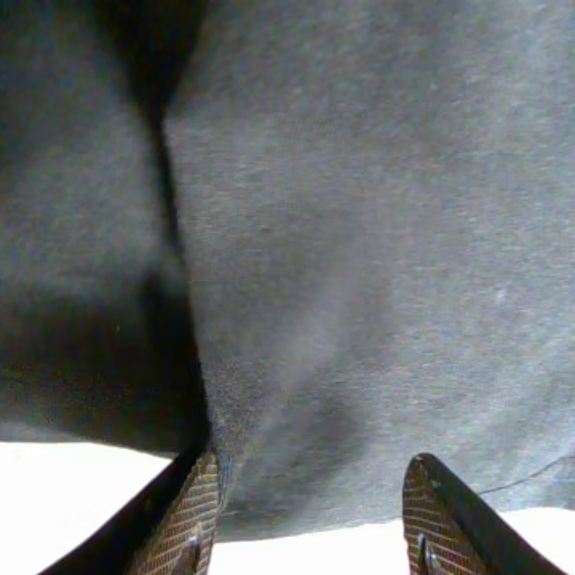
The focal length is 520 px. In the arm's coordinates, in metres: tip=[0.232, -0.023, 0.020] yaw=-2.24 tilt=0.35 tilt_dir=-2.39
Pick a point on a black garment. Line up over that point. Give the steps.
Black garment: at (499, 194)
Going straight down, the gripper lands at: (285, 418)
Offset right in the picture ≈ 0.046 m
Offset up in the picture ≈ 0.042 m
Picture right, in the arm's axes = (cos(yaw), sin(yaw)) = (cos(-2.24), sin(-2.24)) = (-0.620, -0.784)
Picture up, in the arm's axes = (-sin(yaw), cos(yaw)) = (0.784, -0.620)
Move = offset right × picture right + offset up × picture up = 0.046 × (-0.620, -0.784) + 0.042 × (0.784, -0.620) = (0.004, -0.062) m
Target = tip + move = (0.232, -0.023) + (0.004, -0.062) = (0.236, -0.085) m
Distance to move = √(0.004² + (-0.062)²) = 0.062 m
Lined up before the move (within 0.02 m)? 0.062 ≥ 0.02, so no
